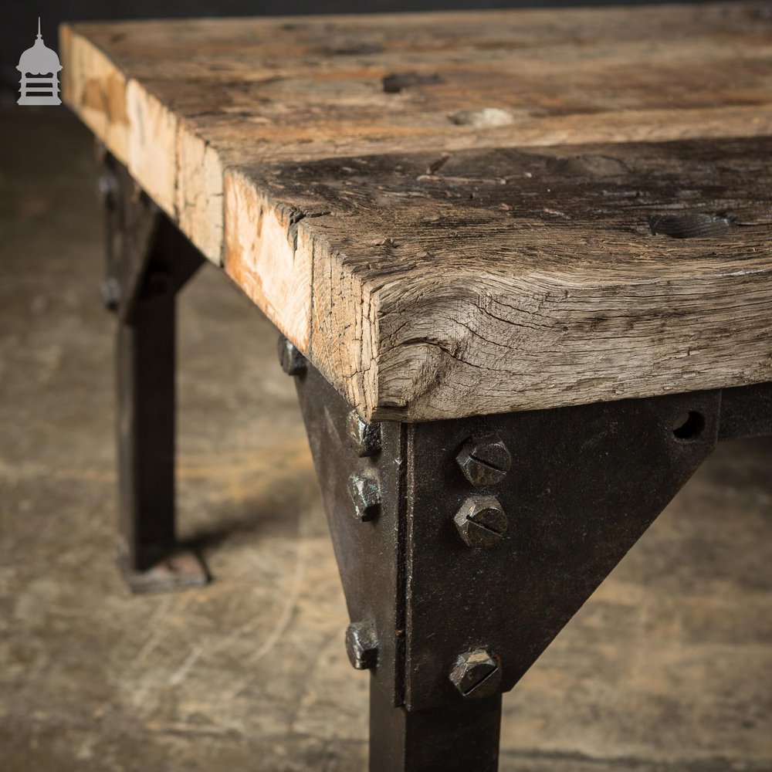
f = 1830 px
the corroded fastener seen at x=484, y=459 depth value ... 33 inches
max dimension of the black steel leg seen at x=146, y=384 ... 14 inches
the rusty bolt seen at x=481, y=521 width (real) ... 1 inch
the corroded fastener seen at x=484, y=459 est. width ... 1 inch
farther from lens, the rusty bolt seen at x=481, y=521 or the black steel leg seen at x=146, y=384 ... the black steel leg
